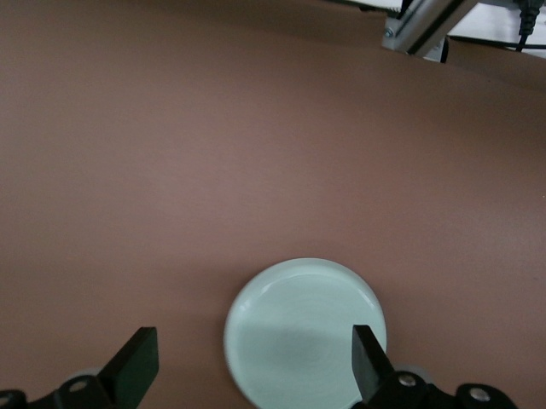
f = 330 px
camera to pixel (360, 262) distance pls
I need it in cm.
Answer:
Depth: 38.2 centimeters.
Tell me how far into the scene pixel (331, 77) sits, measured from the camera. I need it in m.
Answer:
Close to 0.384 meters.
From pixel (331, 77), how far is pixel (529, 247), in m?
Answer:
0.314 meters
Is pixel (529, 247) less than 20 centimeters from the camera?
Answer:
No.
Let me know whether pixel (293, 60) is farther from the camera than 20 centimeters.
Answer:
Yes.
